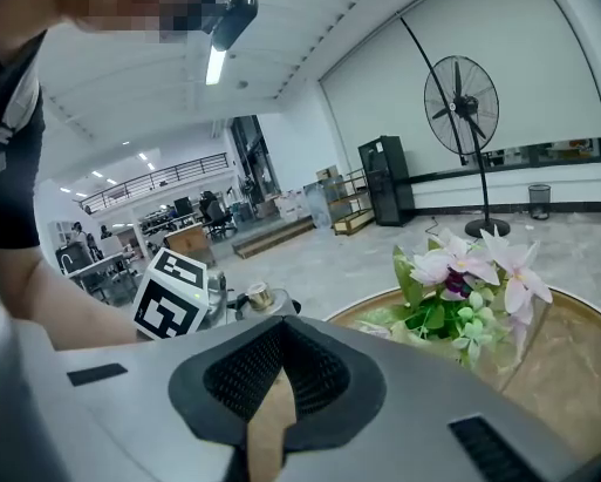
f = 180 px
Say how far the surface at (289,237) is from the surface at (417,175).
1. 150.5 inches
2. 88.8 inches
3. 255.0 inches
2
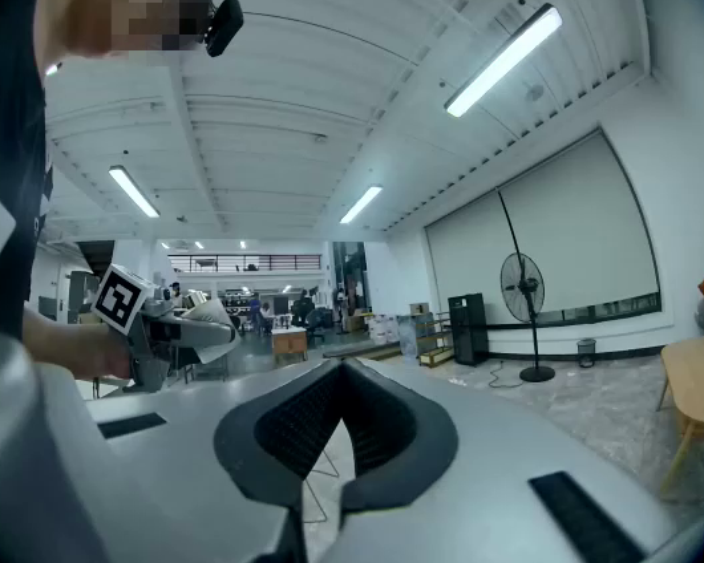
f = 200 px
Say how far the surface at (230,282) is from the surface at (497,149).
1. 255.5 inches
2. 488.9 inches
1
